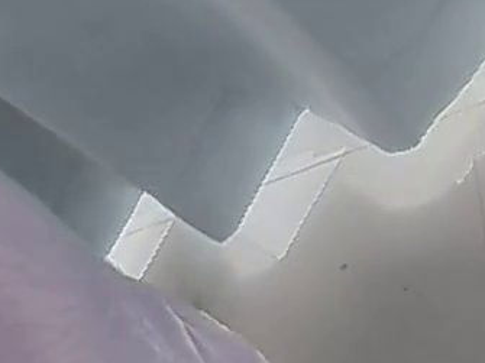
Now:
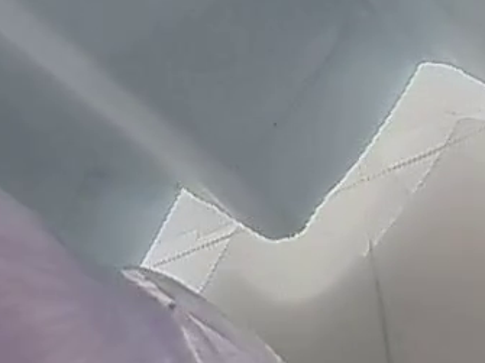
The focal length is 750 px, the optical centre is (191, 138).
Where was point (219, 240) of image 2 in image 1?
[332, 159]
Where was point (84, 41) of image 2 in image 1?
out of view
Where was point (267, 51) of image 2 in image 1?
out of view
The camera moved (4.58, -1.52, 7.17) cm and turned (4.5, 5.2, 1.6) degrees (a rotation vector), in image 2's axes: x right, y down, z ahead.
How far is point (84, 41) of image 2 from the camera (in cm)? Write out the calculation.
Same point in image 1: out of view, so can't triangulate
Depth ≈ 36.9 cm
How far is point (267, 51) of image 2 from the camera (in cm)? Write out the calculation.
Same point in image 1: out of view, so can't triangulate
Depth ≈ 43.9 cm
